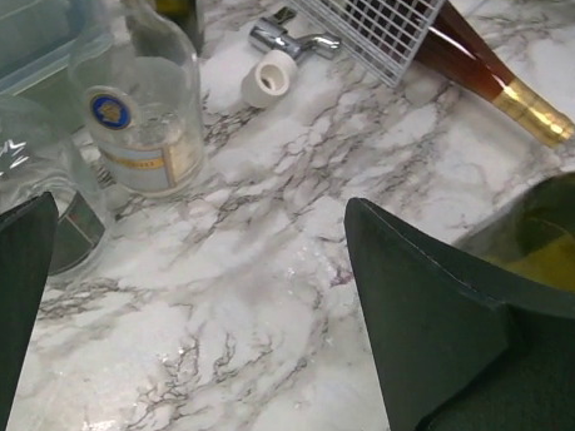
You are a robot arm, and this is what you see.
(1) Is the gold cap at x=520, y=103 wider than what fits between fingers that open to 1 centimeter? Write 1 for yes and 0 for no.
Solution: 1
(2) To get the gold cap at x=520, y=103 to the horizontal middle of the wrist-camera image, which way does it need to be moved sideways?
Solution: left
